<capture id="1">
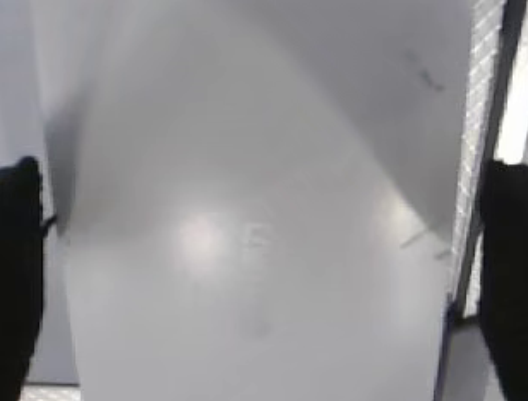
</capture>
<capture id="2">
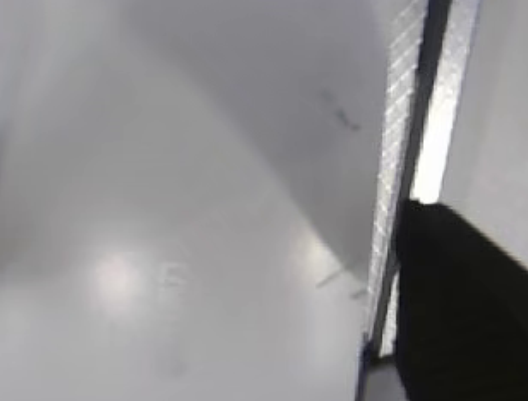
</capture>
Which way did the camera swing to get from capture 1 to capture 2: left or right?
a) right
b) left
a
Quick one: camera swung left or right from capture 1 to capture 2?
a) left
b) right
b
